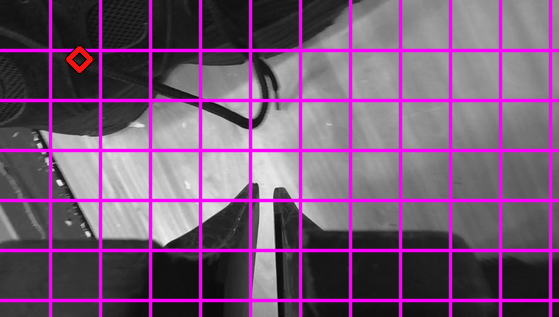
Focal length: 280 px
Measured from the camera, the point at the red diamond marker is 12 cm away.
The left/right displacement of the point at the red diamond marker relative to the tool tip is 8 cm to the left.
